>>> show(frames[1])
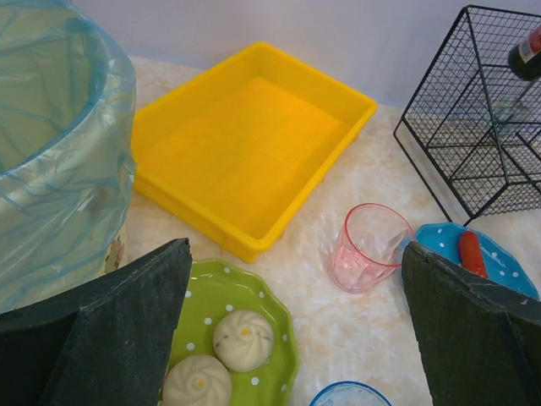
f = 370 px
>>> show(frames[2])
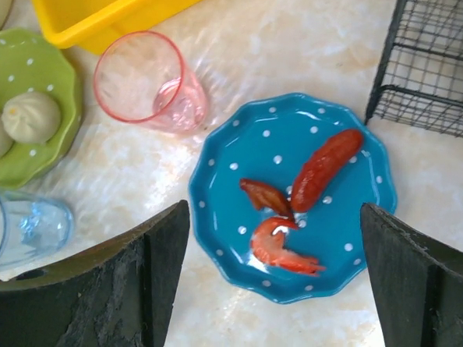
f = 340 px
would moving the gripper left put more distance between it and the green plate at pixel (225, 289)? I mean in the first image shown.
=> No
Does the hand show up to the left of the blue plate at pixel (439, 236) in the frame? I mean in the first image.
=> Yes
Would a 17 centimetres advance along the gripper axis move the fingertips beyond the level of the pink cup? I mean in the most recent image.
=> No
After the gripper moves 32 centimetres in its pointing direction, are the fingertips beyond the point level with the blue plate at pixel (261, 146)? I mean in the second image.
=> Yes
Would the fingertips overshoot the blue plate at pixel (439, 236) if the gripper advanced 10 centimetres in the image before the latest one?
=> No
